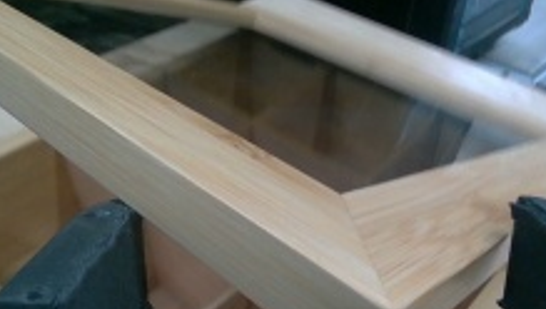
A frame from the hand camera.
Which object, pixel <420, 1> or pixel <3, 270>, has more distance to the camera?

Pixel <420, 1>.

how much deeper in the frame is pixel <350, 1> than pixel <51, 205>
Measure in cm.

132.1 cm.

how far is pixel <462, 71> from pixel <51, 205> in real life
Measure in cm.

34.6 cm.

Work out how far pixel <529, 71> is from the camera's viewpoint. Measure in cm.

176.0 cm.

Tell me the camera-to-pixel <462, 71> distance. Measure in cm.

46.6 cm.

